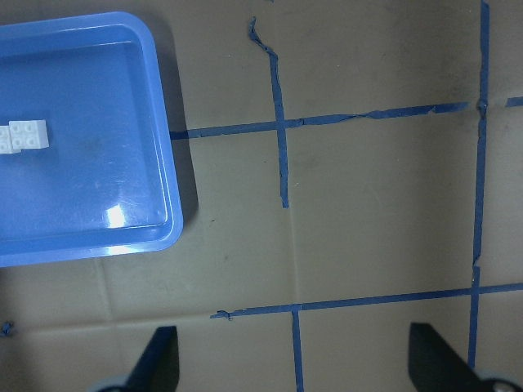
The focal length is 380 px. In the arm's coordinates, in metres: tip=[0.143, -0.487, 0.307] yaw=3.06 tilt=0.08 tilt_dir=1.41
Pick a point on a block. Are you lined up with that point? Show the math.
Block: at (28, 134)
Where the gripper would land: (275, 198)
Gap right in the picture ≈ -0.280 m
Gap up in the picture ≈ 0.084 m
Picture right, in the arm's axes = (cos(yaw), sin(yaw)) = (cos(3.06), sin(3.06)) = (-0.997, 0.082)
Picture up, in the arm's axes = (-sin(yaw), cos(yaw)) = (-0.082, -0.997)
Move = gap right × picture right + gap up × picture up = -0.280 × (-0.997, 0.082) + 0.084 × (-0.082, -0.997) = (0.272, -0.107) m
New position = tip + move = (0.143, -0.487) + (0.272, -0.107) = (0.415, -0.594) m
Length of the move = √(0.272² + (-0.107)²) = 0.292 m
Lined up (within 0.02 m)? 0.292 ≥ 0.02, so no
